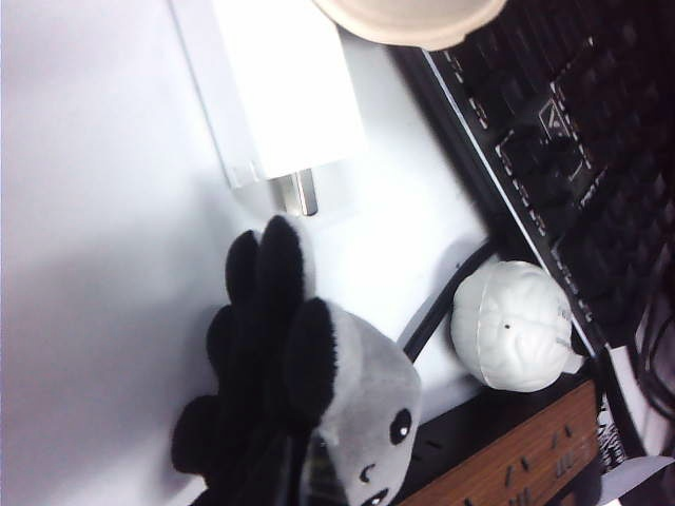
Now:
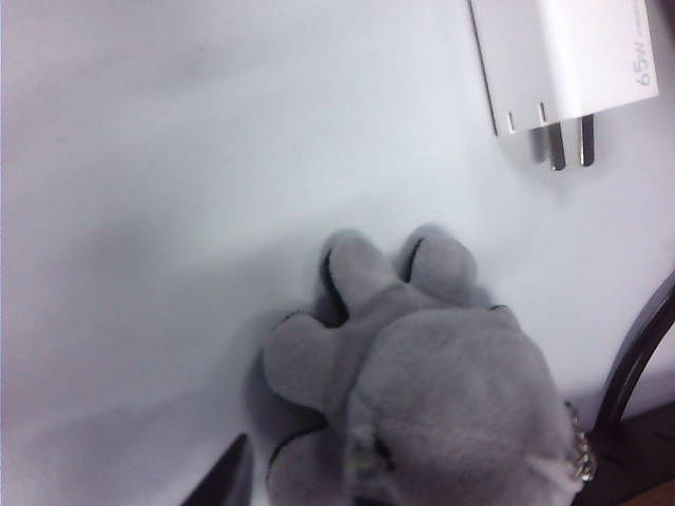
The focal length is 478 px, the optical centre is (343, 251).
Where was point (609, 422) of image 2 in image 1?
hidden
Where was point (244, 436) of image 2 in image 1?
on the gripper
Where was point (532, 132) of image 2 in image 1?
[269, 183]
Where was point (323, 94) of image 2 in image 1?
[12, 157]
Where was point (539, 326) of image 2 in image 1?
hidden
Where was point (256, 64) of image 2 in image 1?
out of view
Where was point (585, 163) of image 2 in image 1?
[309, 213]
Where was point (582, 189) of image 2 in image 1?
[328, 231]
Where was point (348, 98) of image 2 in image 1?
[46, 160]
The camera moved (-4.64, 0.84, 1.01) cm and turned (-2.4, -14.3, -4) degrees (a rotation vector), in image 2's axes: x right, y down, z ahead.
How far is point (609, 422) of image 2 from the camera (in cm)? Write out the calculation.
Match in image 1: hidden, so can't triangulate
Depth ≈ 18.4 cm
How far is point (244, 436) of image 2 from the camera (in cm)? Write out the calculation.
Match in image 1: it moves with the camera, so can't triangulate
Depth ≈ 9.0 cm
